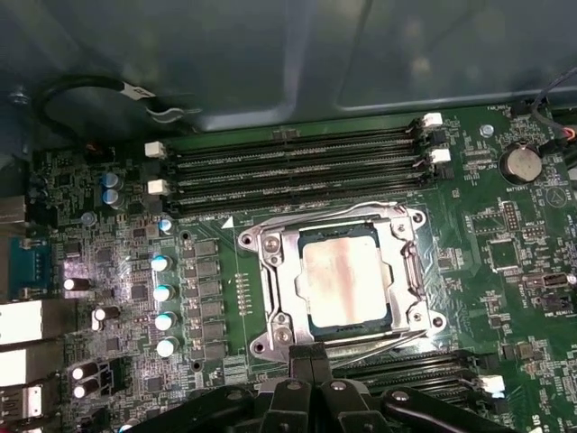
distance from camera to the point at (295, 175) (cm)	19.4
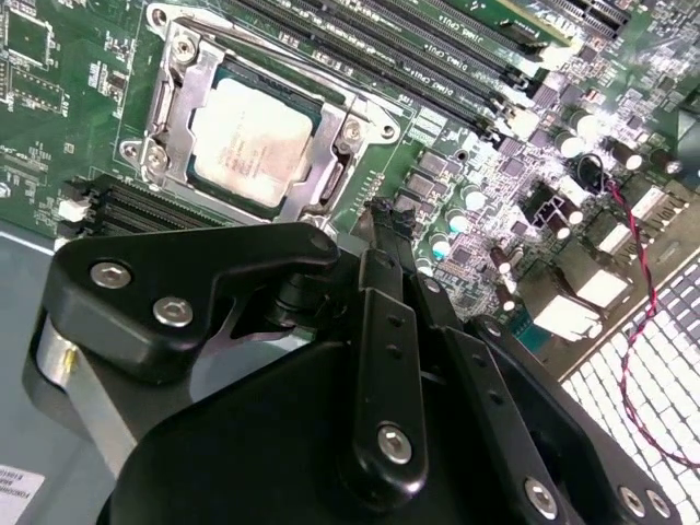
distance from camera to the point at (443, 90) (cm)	16.3
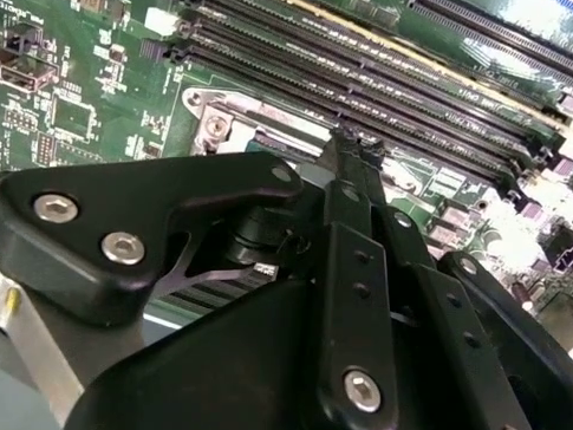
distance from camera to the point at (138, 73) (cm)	18.1
